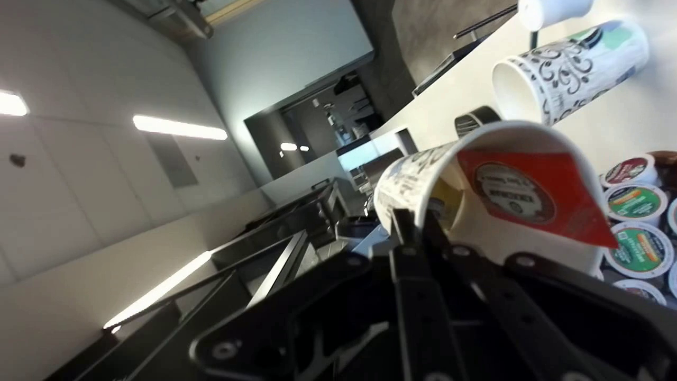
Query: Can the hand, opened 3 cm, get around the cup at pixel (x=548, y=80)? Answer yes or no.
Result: No
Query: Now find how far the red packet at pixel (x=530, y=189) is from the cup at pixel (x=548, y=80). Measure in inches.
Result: 8.7 in
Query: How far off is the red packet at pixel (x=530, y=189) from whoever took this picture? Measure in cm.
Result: 19.4 cm
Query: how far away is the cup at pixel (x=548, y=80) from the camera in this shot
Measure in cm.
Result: 36.3 cm
